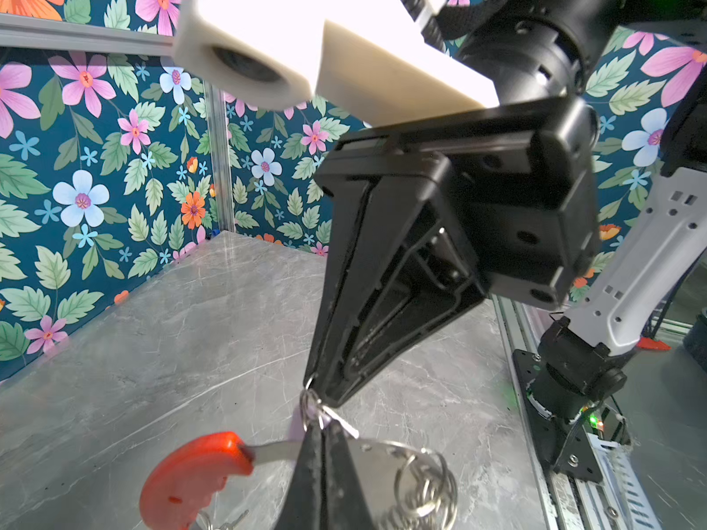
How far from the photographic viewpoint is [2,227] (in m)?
0.359

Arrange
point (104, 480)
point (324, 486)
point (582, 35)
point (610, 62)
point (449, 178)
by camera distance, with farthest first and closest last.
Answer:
point (610, 62), point (104, 480), point (582, 35), point (449, 178), point (324, 486)

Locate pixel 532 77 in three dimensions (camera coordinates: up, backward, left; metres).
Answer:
(0.062, -0.112, -0.063)

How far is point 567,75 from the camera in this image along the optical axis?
12.0 cm

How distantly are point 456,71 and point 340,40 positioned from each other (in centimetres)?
3.6

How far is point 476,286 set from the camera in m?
0.124

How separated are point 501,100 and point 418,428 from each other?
0.420 m

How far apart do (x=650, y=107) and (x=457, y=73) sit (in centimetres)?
68.7

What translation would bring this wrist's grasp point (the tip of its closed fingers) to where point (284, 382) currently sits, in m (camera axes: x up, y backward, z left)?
(-0.118, -0.355, 0.098)

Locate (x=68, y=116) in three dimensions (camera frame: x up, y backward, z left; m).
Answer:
(0.212, -0.413, 0.433)

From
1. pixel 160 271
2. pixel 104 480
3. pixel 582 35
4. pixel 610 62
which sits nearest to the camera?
pixel 582 35

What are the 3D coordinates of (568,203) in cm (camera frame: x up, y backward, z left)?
(1.6, -8.9, -5.9)

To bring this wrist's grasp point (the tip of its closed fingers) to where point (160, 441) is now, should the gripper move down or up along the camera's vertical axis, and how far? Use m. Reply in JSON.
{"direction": "down", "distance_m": 0.157}

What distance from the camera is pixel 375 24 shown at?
7.2cm

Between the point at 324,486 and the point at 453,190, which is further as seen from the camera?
the point at 453,190

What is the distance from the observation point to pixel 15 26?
0.314 metres

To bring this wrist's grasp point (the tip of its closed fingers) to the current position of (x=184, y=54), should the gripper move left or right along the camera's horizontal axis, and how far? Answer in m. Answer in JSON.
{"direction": "left", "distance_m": 0.031}

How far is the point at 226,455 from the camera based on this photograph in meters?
0.113

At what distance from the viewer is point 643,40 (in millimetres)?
517

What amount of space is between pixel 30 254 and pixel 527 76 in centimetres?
61.0

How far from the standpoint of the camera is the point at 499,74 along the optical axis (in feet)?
0.368

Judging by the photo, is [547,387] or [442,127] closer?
[442,127]

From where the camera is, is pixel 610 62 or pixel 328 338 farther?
pixel 610 62

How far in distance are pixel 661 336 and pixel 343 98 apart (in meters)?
0.876

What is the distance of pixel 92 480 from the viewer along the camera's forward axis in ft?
1.001

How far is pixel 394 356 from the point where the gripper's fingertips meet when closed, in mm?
43

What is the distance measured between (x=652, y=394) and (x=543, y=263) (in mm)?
650
